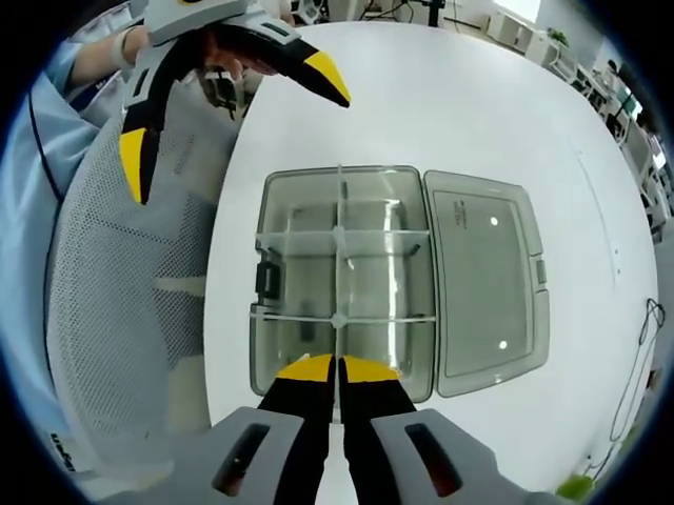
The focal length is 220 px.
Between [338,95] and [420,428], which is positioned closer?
[420,428]

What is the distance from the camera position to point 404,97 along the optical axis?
0.230 m

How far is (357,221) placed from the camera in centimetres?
18.7

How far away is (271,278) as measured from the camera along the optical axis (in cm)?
15.5

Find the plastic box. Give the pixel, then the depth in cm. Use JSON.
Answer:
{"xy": [300, 279], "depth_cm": 18.3}

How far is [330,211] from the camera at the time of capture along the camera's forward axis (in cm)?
19.5

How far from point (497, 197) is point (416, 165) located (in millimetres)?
86

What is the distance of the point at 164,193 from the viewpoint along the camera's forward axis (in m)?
0.185

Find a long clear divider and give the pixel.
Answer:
(338, 210)

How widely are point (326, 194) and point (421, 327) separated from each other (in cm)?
12.9

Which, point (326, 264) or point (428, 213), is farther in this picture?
point (326, 264)

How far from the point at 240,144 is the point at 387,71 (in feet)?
0.821

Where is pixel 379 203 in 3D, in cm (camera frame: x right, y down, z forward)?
(3.7, -4.7, 18.7)

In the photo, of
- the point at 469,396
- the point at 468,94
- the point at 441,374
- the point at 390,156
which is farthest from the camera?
the point at 468,94

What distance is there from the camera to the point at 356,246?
16.3 cm

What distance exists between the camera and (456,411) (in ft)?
0.454

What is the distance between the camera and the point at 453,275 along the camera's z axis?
0.468 feet

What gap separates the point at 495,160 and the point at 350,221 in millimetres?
191

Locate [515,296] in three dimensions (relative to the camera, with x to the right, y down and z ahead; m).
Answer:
(0.143, 0.031, 0.135)
